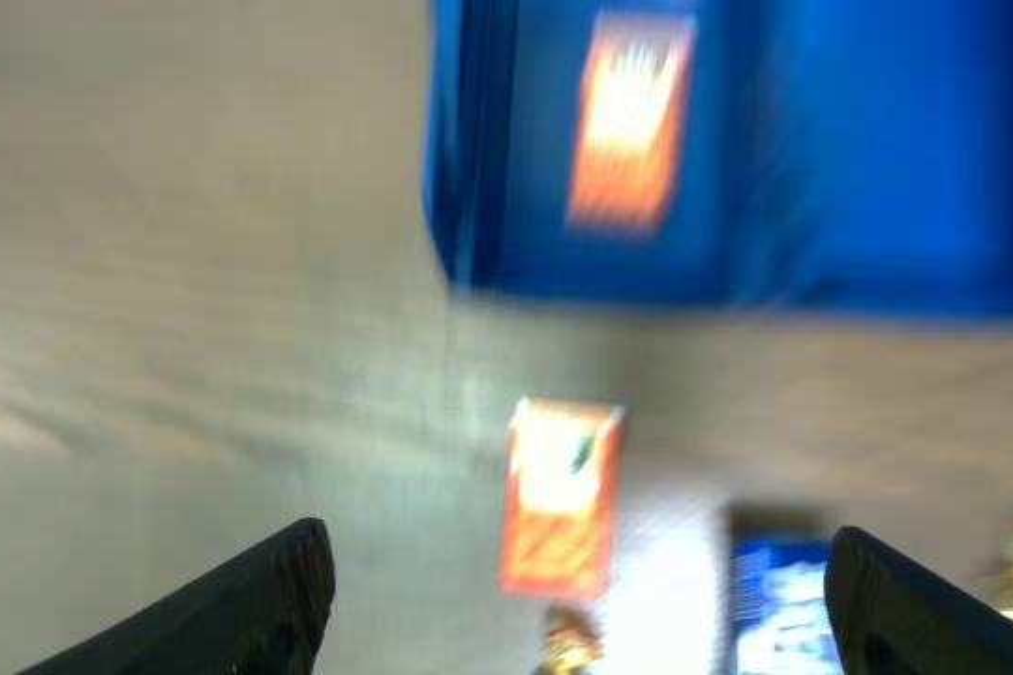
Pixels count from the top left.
Query: Longest side of the orange plastic mint box at [565, 434] — how long? Reply in plain English.
Result: End to end, the orange plastic mint box at [565, 434] spans about 2.8 in.
